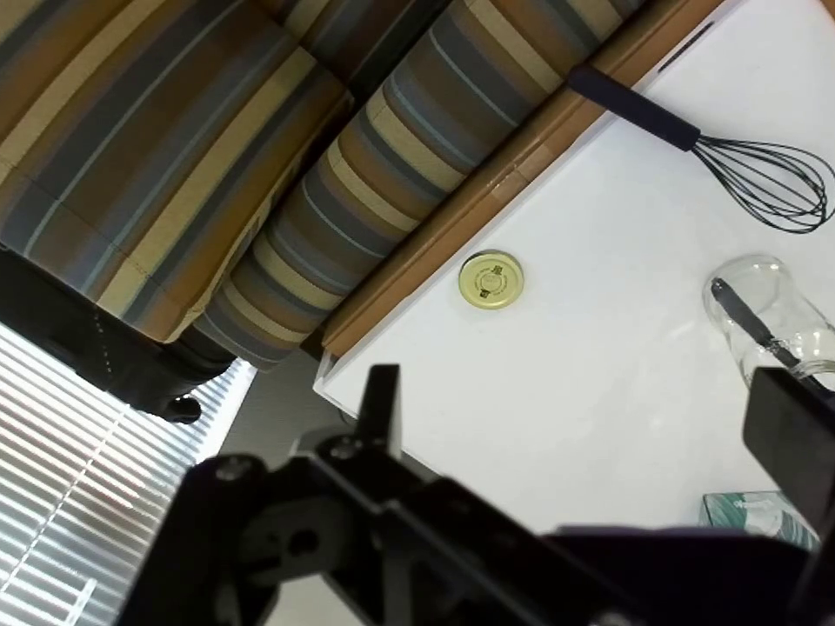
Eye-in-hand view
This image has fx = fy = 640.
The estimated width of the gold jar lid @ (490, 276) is 6.5 centimetres.
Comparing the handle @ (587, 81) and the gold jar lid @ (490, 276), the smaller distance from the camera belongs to the handle.
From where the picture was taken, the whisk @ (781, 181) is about 59.1 centimetres away.
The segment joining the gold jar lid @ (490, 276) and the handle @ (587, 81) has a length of 20.9 centimetres.
